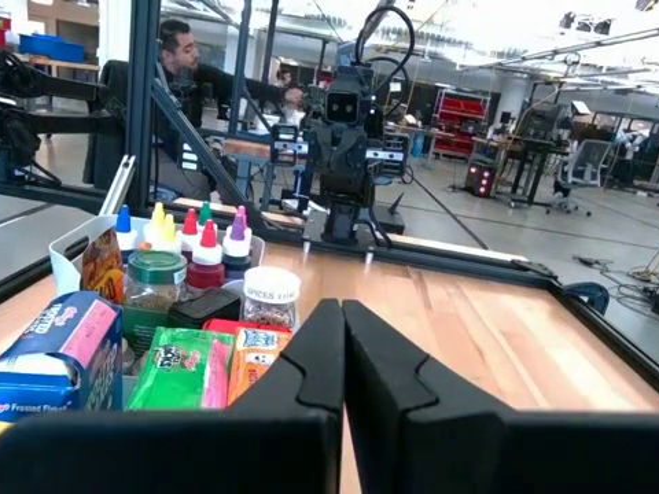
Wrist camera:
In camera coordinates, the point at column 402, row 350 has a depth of 8 centimeters.
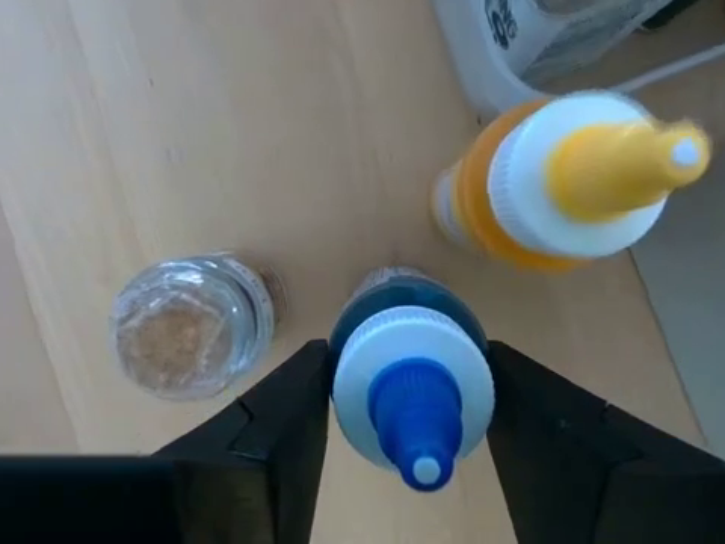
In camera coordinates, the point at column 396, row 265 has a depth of 18 centimeters.
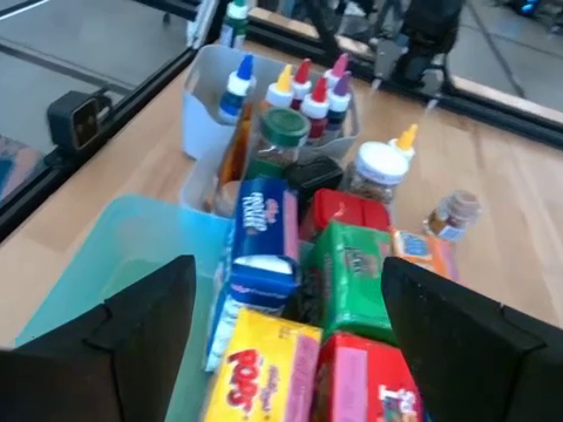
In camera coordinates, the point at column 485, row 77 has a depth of 331 centimeters.
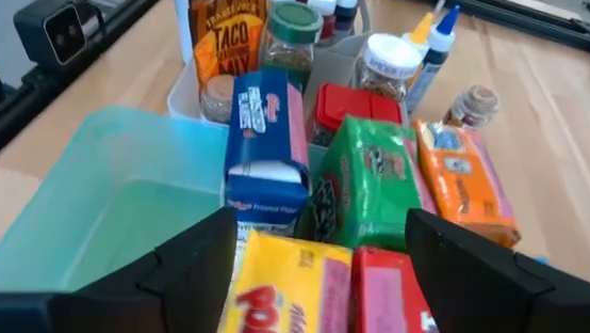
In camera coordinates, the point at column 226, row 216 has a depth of 10 centimeters.
